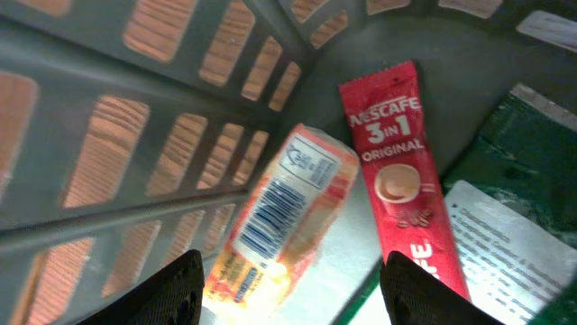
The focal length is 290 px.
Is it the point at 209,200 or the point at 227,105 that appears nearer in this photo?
the point at 227,105

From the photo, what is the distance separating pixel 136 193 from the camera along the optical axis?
0.249 ft

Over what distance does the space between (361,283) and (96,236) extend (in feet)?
0.37

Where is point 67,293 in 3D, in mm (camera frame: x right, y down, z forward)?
(-56, 33, 72)

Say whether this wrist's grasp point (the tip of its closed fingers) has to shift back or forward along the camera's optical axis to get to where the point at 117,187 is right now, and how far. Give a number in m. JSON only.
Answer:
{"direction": "back", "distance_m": 0.026}

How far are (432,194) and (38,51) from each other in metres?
0.12

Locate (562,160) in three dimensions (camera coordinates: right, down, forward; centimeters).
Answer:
(10.6, -0.1, 11.3)

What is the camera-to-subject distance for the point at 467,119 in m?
0.12

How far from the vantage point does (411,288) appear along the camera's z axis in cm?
7.4

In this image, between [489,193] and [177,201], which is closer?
[177,201]

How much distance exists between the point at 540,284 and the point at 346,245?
3.00 inches

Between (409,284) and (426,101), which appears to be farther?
(426,101)

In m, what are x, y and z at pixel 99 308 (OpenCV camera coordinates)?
(-0.057, 0.043, 0.086)

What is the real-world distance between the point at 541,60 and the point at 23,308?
17.8cm

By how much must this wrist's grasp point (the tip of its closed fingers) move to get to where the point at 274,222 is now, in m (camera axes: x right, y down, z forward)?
(-0.005, -0.013, 0.007)

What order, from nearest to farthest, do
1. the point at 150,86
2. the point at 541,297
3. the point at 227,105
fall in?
1. the point at 150,86
2. the point at 227,105
3. the point at 541,297

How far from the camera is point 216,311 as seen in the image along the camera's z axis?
4.21 inches

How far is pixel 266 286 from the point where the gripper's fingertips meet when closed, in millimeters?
14

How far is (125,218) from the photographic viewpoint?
0.252 feet

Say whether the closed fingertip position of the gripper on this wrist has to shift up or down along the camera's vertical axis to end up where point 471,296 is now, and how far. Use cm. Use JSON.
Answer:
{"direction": "down", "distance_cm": 2.1}

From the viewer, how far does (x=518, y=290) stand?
0.12 meters

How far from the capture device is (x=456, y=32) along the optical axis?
120 mm

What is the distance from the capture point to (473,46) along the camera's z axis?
120mm

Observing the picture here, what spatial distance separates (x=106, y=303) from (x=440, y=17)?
6.28 inches

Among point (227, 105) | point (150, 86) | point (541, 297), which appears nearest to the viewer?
point (150, 86)

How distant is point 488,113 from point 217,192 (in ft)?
0.38

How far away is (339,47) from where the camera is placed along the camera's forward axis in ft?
0.44
